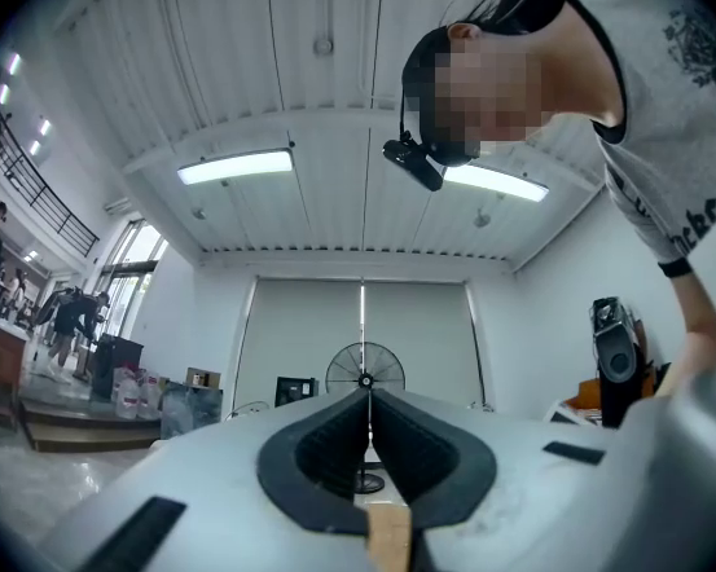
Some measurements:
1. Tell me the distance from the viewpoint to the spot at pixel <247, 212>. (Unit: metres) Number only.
2.28
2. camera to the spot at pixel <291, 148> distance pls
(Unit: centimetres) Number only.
157
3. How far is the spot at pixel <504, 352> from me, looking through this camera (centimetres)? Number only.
236
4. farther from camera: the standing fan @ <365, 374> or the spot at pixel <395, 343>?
spot at pixel <395, 343>
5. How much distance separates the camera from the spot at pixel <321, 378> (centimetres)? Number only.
240
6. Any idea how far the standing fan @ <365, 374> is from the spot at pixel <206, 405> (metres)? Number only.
1.88
